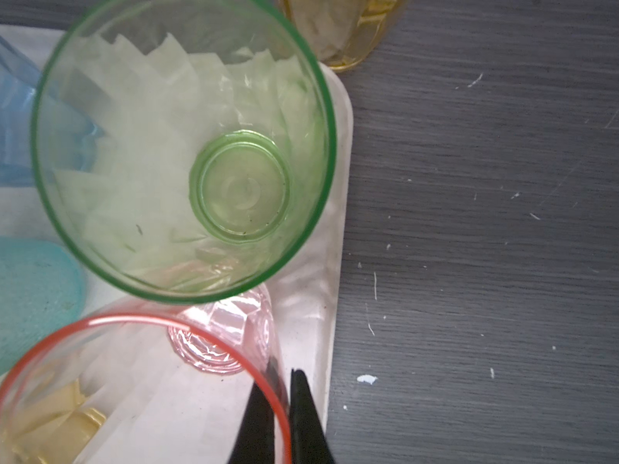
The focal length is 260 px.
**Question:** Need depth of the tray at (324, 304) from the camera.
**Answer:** 159 millimeters.

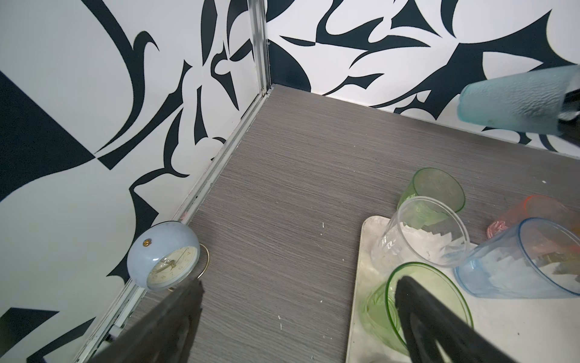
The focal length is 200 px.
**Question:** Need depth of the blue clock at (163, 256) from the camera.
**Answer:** 267 millimeters.

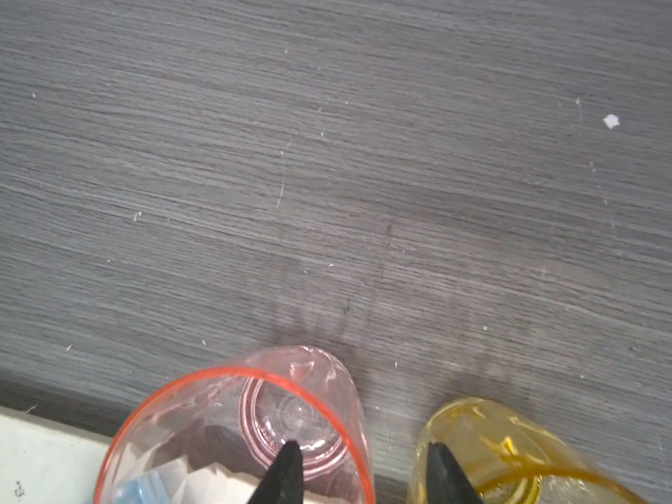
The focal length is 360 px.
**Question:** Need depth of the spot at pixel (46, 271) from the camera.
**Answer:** 215 millimeters.

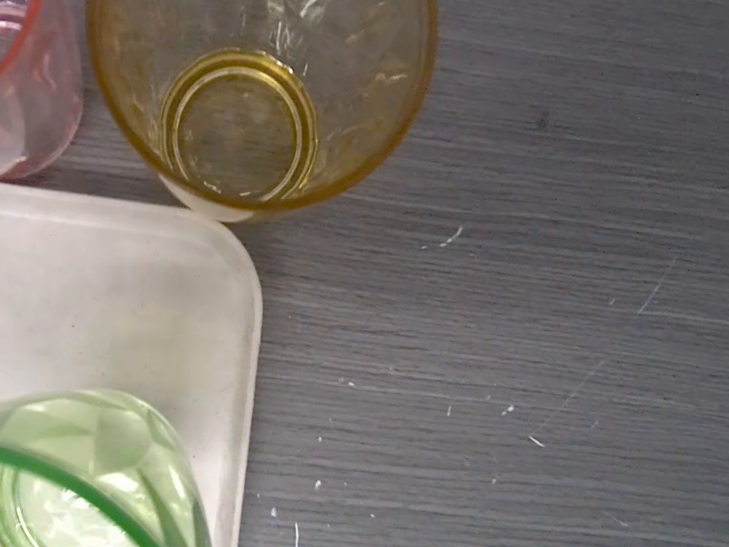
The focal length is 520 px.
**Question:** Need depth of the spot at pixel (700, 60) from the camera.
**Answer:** 269 millimeters.

